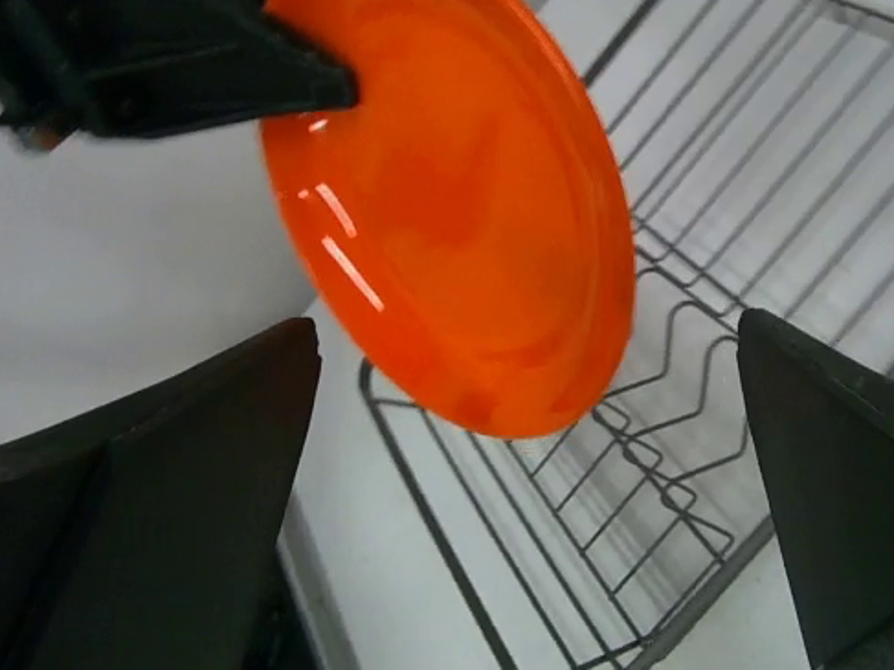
- Trimming one side off the image so that the part of the dish rack near (x=856, y=100) is cut out, which side goes, the right or left?
- right
- If you had to point to where the dish rack near (x=856, y=100) is, would you point left or right of centre?
- right
